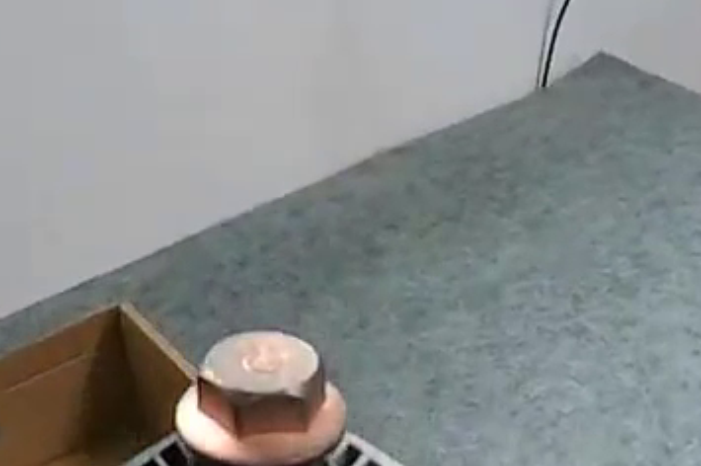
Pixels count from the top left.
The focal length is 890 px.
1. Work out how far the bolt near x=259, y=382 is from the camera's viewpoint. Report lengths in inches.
4.4 inches
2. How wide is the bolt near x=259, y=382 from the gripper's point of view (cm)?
1.7 centimetres
